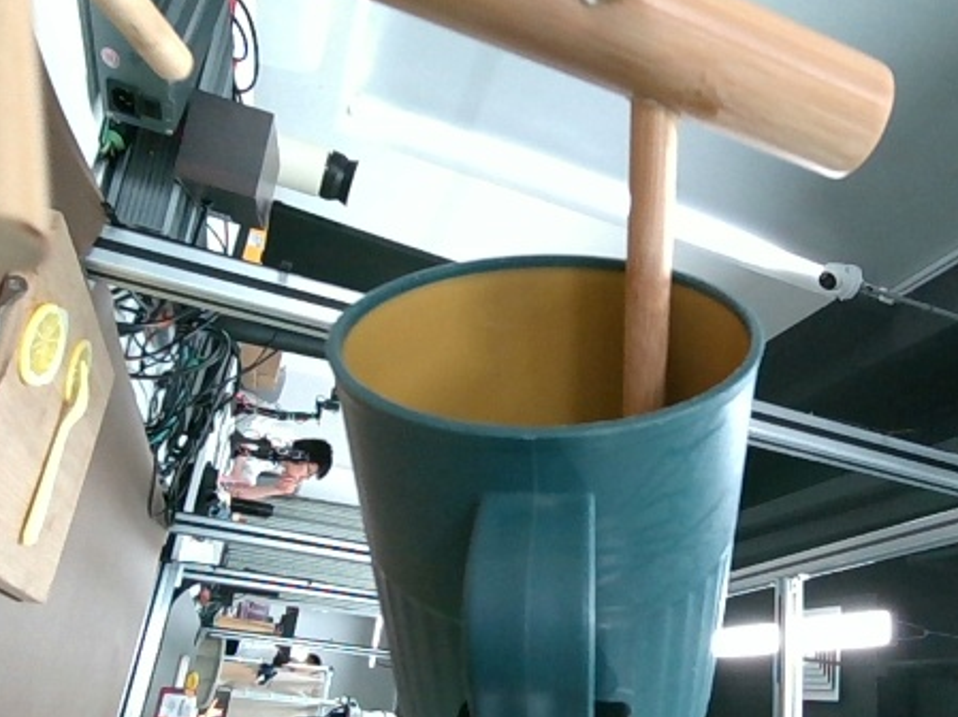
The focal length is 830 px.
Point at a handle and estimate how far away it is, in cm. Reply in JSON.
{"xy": [530, 564], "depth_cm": 11.3}
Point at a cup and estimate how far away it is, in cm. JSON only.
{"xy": [549, 528], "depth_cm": 11.7}
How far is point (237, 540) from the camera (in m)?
1.792
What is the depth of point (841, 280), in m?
3.356
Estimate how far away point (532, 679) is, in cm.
11.0
